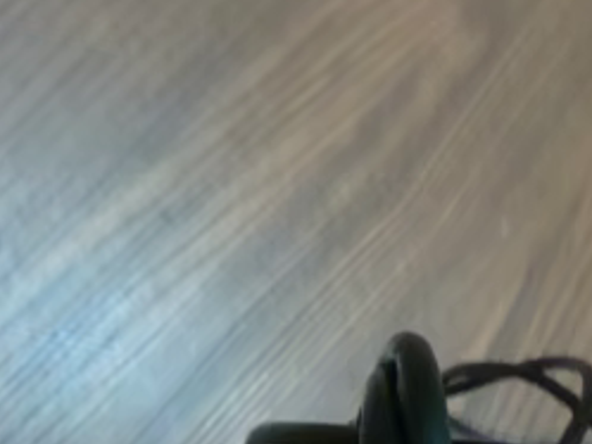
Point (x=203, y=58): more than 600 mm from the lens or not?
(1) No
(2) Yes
(1)
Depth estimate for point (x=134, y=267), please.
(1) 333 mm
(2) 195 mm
(1)
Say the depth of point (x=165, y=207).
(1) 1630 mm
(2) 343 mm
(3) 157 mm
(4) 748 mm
(2)
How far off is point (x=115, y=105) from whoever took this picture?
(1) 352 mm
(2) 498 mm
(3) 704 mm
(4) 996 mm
(1)
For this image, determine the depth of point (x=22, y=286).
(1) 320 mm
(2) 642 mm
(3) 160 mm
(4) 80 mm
(1)
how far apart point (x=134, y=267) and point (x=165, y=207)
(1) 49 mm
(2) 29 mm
(2)
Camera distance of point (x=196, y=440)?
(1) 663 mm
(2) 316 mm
(2)
